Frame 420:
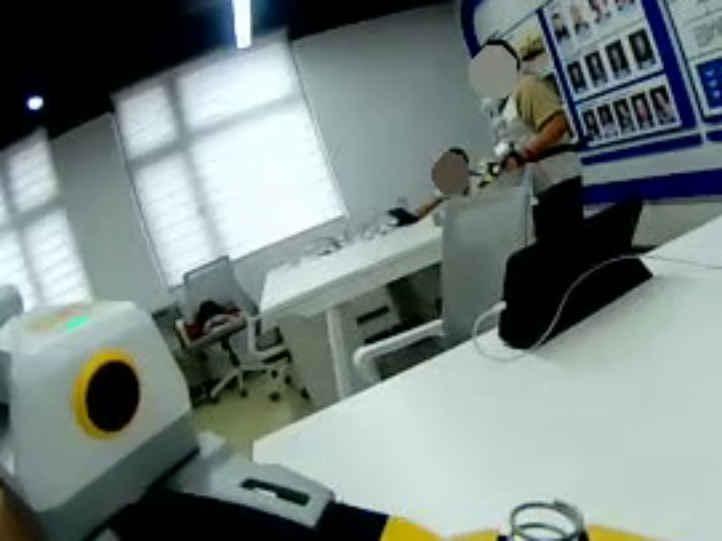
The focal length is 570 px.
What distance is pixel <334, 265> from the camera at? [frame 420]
2.65 meters

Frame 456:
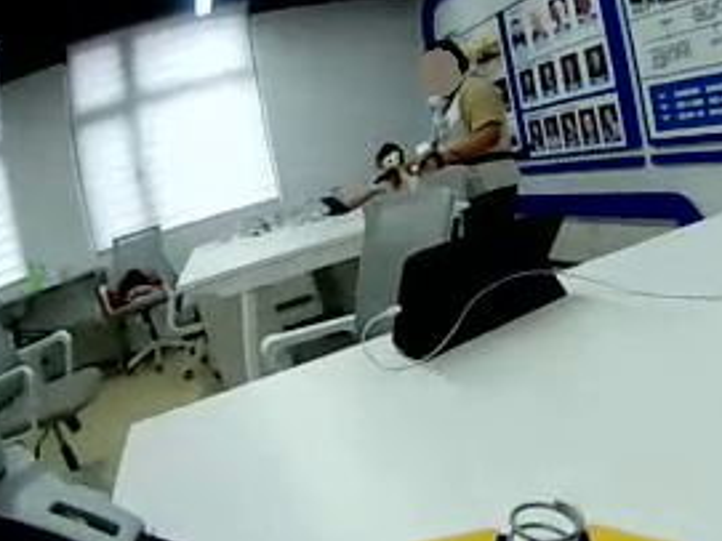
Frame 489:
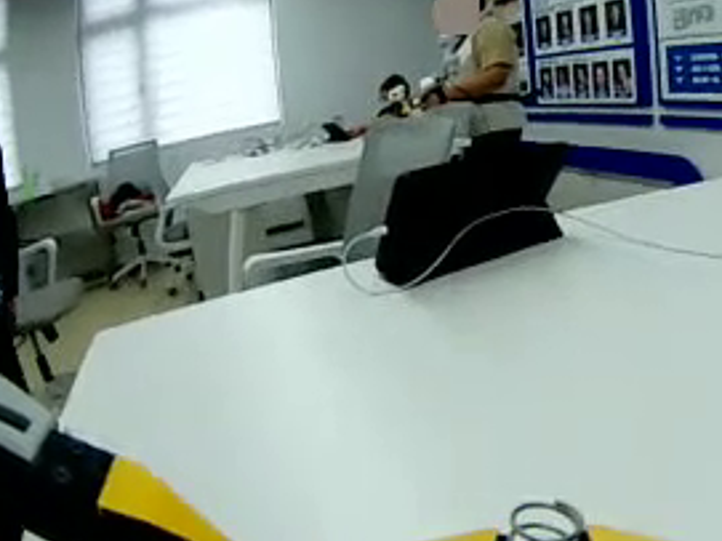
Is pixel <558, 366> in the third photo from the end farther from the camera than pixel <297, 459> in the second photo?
Yes

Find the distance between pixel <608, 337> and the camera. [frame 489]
0.39 meters

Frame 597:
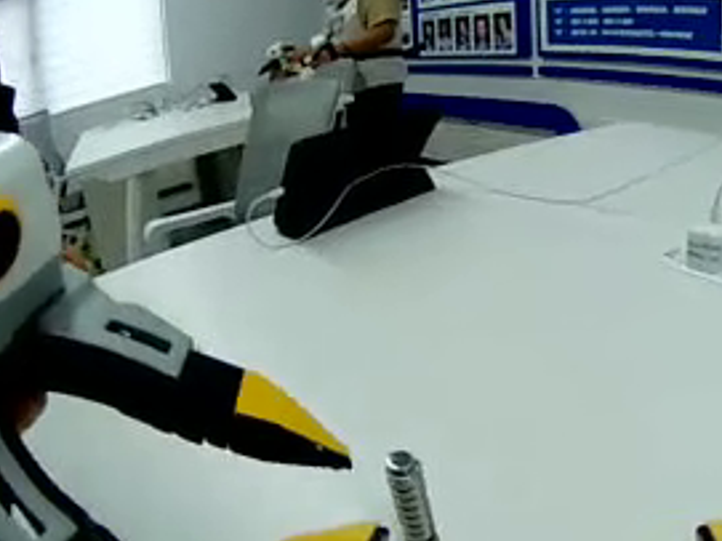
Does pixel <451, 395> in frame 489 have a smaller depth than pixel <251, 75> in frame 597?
Yes

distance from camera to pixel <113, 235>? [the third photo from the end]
4.28 meters

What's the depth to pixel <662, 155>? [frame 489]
2.61 meters

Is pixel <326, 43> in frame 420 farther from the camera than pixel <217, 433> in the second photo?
Yes

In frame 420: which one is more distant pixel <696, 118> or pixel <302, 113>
Pixel <302, 113>

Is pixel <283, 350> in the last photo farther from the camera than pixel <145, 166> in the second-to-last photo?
No

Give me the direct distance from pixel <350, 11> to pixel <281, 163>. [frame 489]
2.62 meters

